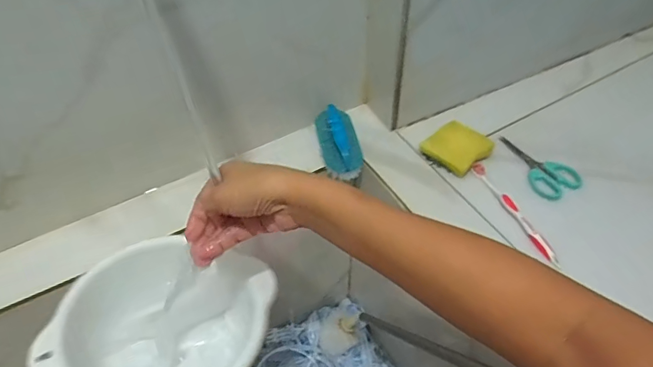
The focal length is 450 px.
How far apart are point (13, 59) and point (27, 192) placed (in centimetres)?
15.9

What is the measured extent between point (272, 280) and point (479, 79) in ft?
1.466

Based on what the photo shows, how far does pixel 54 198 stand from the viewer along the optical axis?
21.12 inches

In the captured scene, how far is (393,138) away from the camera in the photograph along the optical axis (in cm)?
65.3

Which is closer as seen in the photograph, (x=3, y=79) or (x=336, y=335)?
(x=3, y=79)

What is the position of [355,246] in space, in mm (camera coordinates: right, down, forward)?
(22, 48, 342)

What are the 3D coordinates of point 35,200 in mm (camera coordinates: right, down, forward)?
(-343, 20, 525)

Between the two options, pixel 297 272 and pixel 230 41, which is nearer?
pixel 230 41

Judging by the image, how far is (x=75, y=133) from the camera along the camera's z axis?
1.643 feet

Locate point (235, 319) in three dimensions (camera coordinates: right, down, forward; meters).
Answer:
(-0.108, 0.160, 0.529)

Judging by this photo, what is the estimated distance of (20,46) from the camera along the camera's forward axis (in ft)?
1.419

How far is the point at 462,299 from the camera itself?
301 mm

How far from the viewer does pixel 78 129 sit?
50.1 cm

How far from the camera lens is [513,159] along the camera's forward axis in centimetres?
61.4

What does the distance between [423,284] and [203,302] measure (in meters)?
0.307

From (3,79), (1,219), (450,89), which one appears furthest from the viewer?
(450,89)

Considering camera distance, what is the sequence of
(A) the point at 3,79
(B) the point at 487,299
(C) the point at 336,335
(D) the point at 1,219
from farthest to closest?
(C) the point at 336,335
(D) the point at 1,219
(A) the point at 3,79
(B) the point at 487,299

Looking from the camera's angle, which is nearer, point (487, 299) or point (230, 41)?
point (487, 299)

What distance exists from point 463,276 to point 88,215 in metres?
0.489

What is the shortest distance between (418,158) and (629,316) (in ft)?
1.228

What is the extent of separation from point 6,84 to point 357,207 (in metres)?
0.376

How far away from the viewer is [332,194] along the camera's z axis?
13.37 inches

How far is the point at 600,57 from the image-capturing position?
0.711 m
